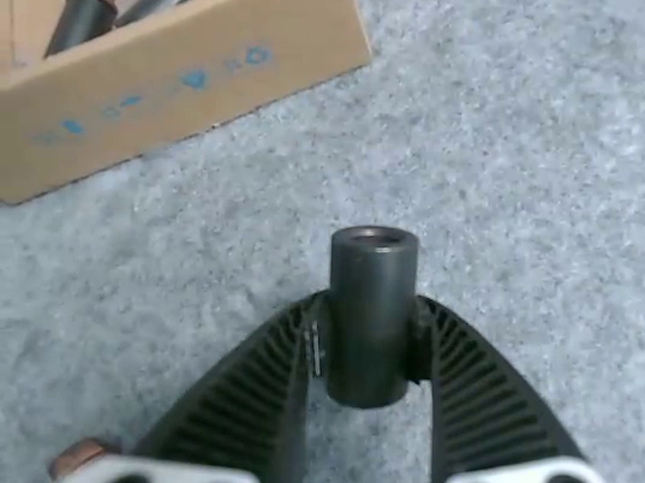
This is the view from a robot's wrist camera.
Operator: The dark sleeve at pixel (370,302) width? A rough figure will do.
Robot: ~0.02 metres
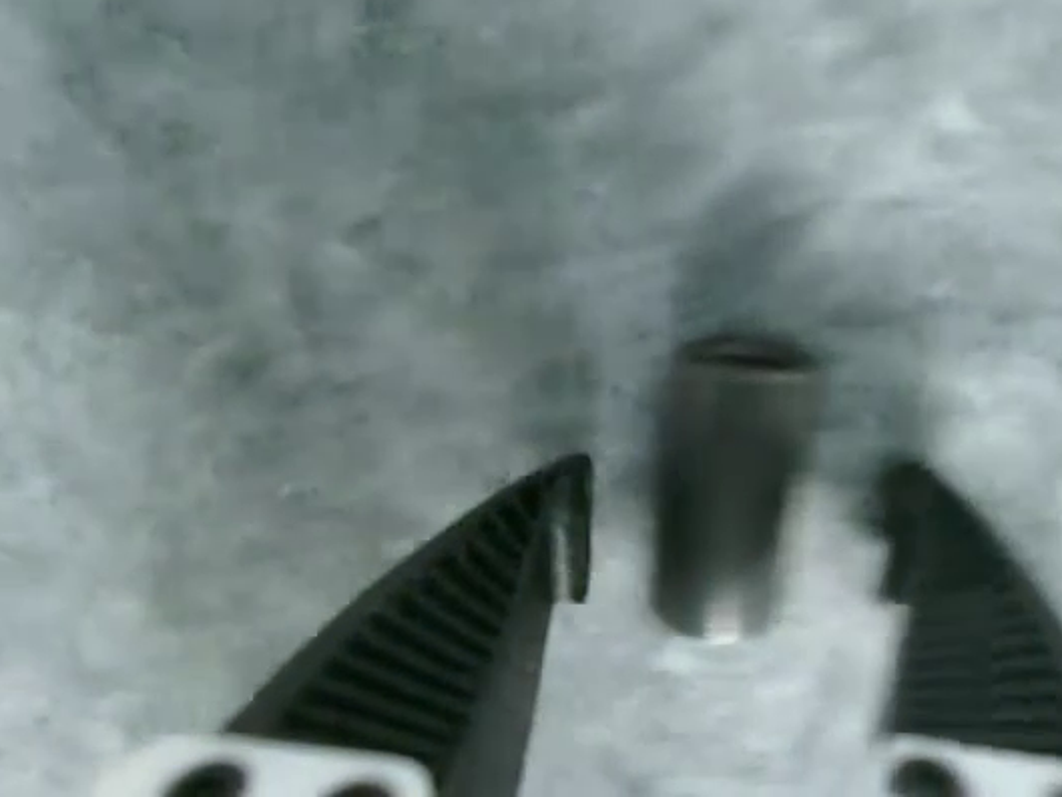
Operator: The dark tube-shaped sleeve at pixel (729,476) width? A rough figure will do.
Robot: ~0.02 metres
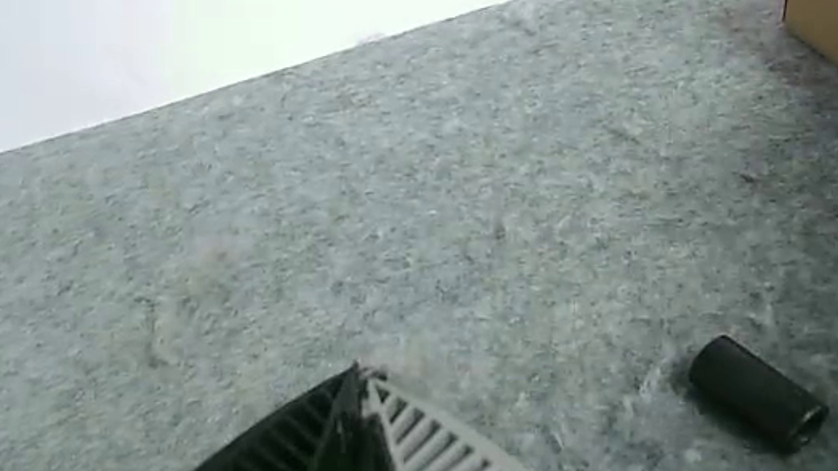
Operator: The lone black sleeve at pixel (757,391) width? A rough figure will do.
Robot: ~0.02 metres
